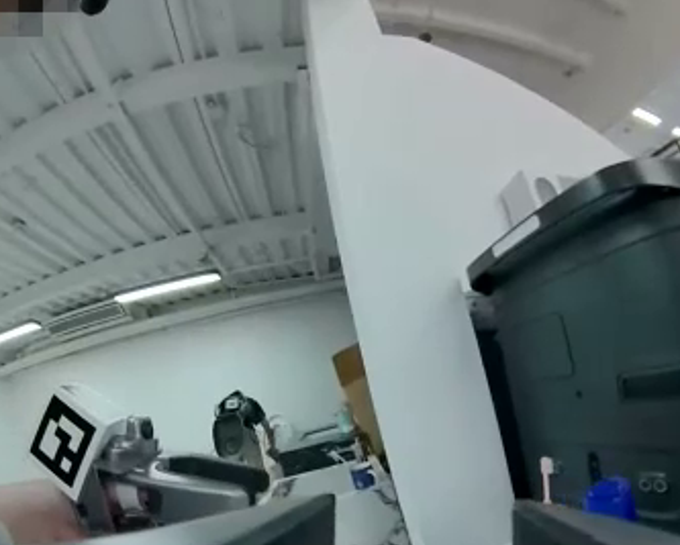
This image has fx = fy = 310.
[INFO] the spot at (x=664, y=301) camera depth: 0.9 feet
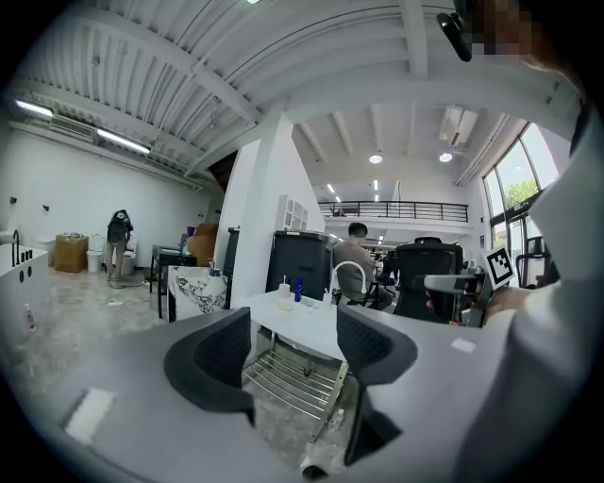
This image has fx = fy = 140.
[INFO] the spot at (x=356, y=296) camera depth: 4.7 feet
